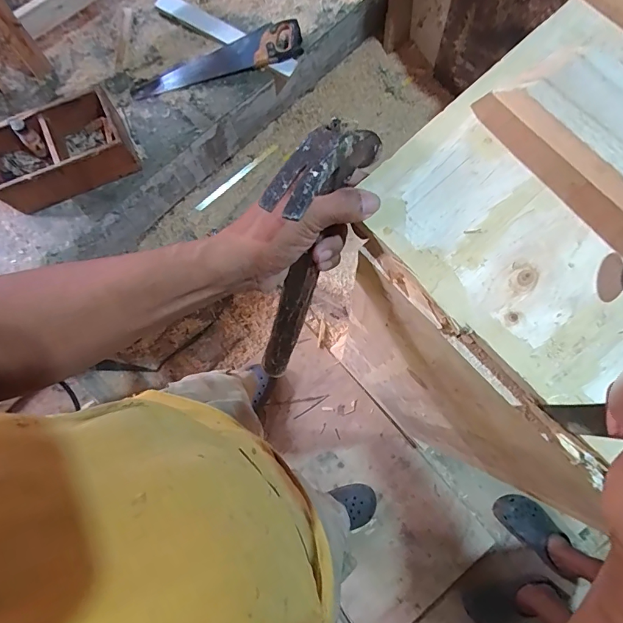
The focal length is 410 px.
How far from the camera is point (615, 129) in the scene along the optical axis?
0.912 ft

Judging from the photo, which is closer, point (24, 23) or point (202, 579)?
point (202, 579)

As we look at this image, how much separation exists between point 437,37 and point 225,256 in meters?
1.41

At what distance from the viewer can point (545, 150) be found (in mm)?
304

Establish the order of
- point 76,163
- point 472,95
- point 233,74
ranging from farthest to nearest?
point 233,74
point 76,163
point 472,95

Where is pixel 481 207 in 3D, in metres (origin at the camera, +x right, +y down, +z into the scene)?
(0.123, -0.075, 0.300)

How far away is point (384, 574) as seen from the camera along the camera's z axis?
3.942 feet

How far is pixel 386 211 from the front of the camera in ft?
0.99

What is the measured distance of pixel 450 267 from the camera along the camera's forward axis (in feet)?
0.96

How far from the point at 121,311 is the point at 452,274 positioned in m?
0.24

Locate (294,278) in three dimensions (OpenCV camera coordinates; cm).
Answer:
(-1.4, -2.7, 34.2)

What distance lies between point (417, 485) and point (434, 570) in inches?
9.29

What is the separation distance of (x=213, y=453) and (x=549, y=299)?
0.26 meters

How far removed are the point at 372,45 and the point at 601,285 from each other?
143.6 cm

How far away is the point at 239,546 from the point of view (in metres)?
0.26

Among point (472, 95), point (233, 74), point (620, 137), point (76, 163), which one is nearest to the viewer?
point (620, 137)

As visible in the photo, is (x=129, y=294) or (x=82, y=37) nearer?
(x=129, y=294)

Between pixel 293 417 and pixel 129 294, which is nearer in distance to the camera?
pixel 129 294

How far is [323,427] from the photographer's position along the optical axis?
4.257 feet

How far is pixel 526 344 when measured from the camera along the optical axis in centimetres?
28.0

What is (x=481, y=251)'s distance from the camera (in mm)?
294

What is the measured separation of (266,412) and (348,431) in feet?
0.87

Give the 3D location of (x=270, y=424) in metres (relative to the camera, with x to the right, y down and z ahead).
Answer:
(-0.128, 0.356, 1.303)
